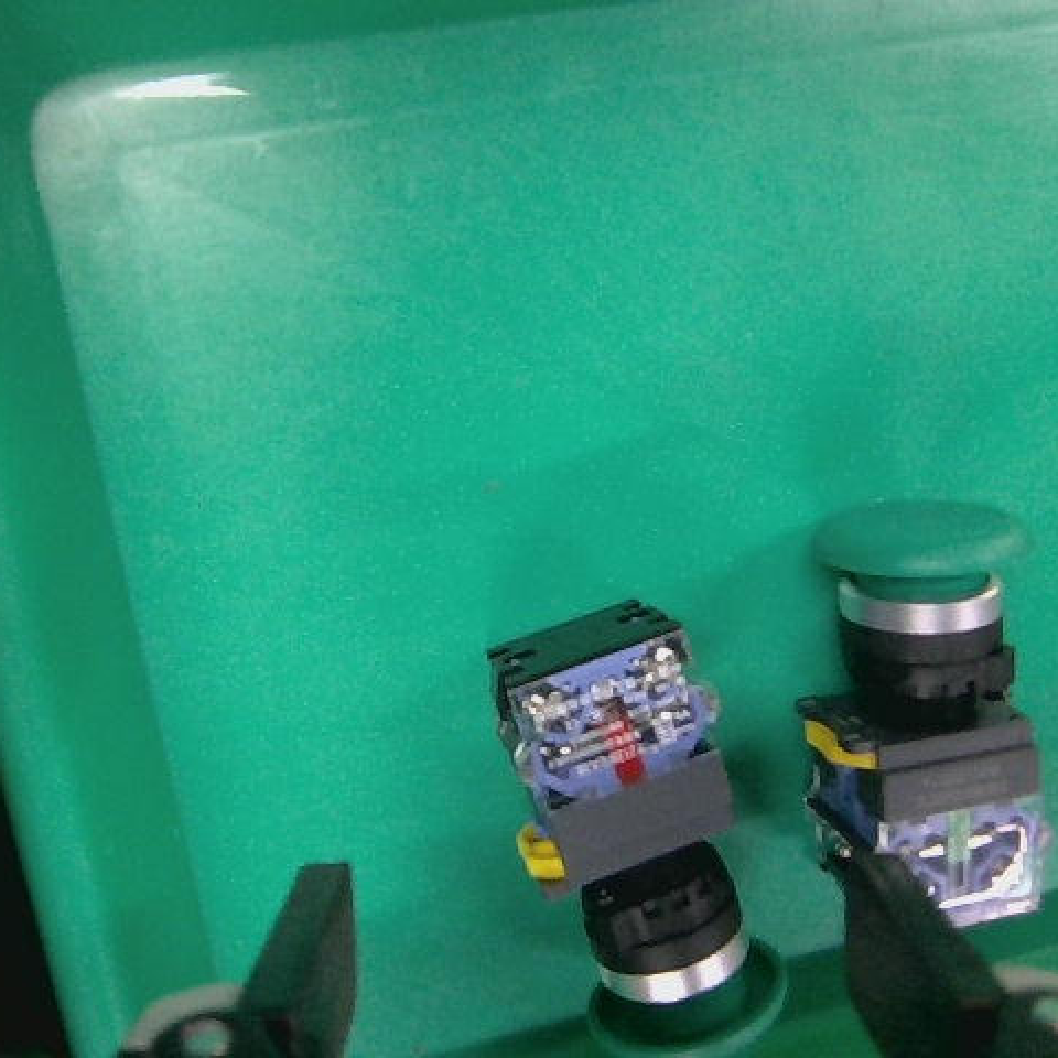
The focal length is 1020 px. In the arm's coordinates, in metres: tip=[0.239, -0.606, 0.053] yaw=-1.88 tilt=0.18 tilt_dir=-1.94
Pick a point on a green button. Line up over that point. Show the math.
Green button: pixel (613, 763)
Spot straight below the gripper: (569, 849)
Error right in the image ≈ 0.009 m
Error up in the image ≈ 0.015 m
Image right, in the arm's axes = (cos(yaw), sin(yaw)) = (cos(-1.88), sin(-1.88)) = (-0.304, -0.953)
Image up, in the arm's axes = (-sin(yaw), cos(yaw)) = (0.953, -0.304)
Move = error right × image right + error up × image up = 0.009 × (-0.304, -0.953) + 0.015 × (0.953, -0.304) = (0.012, -0.013) m
New position = tip + move = (0.239, -0.606) + (0.012, -0.013) = (0.251, -0.619) m
Length of the move = √(0.012² + (-0.013)²) = 0.018 m
Lined up before moving (within 0.02 m)? 0.018 < 0.02, so yes
